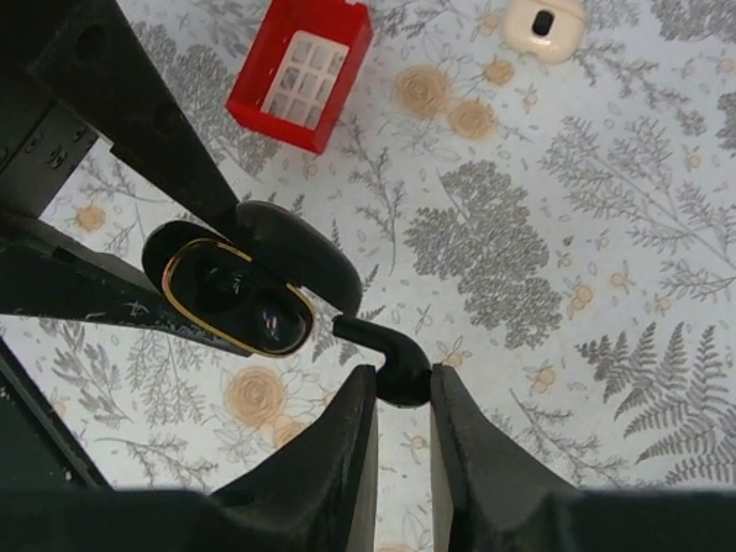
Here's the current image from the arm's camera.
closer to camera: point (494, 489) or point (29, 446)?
point (494, 489)
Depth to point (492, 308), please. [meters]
0.415
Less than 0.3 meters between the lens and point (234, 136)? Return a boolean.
False
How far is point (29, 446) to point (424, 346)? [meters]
0.277
